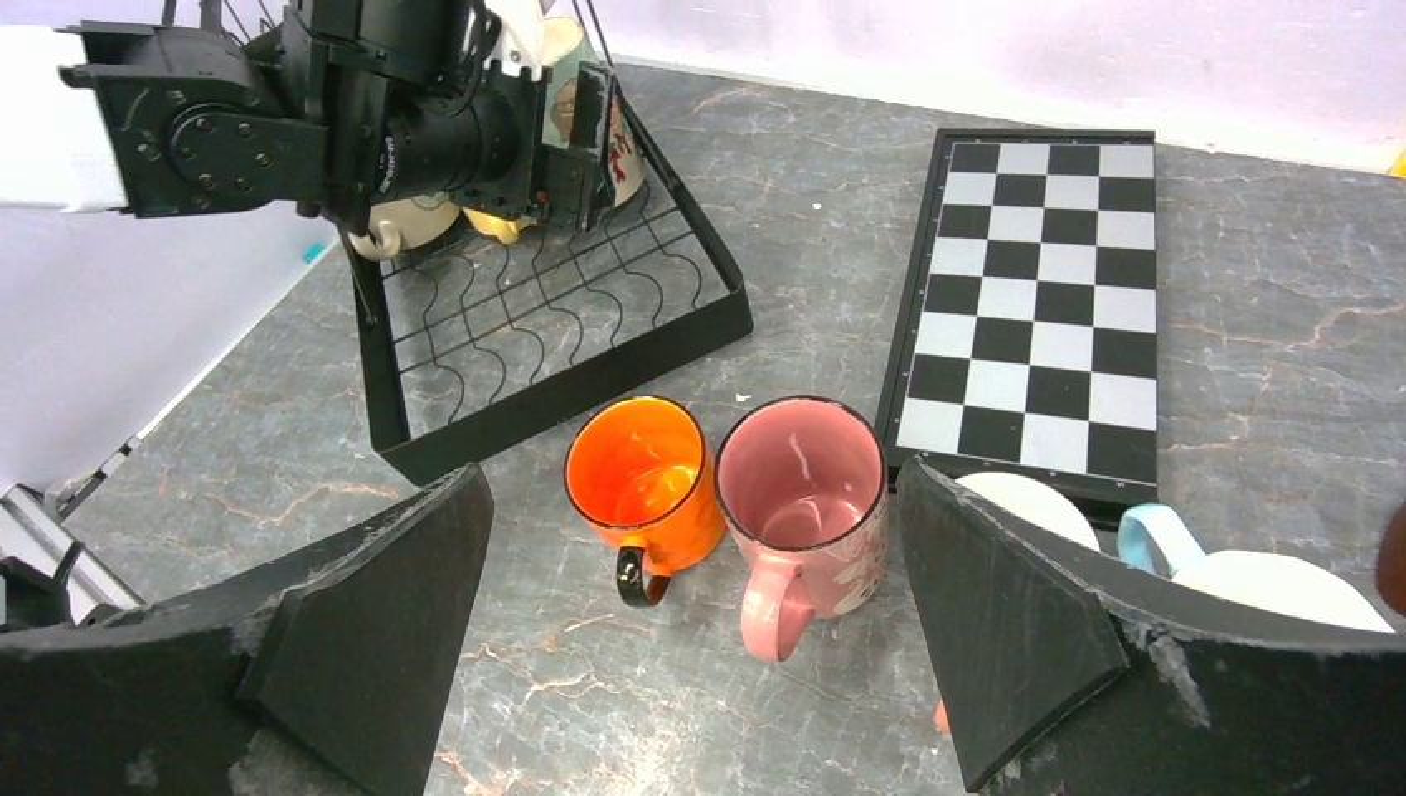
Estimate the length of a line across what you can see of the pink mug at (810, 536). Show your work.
Real size ≈ 12.9 cm
Edges: (787, 399), (825, 618)
Apparent size = √((825 - 787)² + (618 - 399)²) = 222 px
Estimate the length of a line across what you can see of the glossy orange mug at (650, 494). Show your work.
Real size ≈ 11.1 cm
Edges: (606, 409), (689, 566)
Apparent size = √((689 - 606)² + (566 - 409)²) = 178 px
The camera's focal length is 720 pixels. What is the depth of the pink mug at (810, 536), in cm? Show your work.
Depth = focal length · real size / apparent size = 720 · 12.9 / 222 = 41.8 cm
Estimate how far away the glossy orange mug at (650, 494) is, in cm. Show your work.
Depth = focal length · real size / apparent size = 720 · 11.1 / 178 = 44.9 cm
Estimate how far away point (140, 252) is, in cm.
67.7
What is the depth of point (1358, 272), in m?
0.476
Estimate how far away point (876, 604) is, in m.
0.429
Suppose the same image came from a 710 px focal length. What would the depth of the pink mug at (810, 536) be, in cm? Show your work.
Depth = focal length · real size / apparent size = 710 · 12.9 / 222 = 41.3 cm
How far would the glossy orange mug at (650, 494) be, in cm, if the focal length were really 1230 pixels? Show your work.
Depth = focal length · real size / apparent size = 1230 · 11.1 / 178 = 76.7 cm
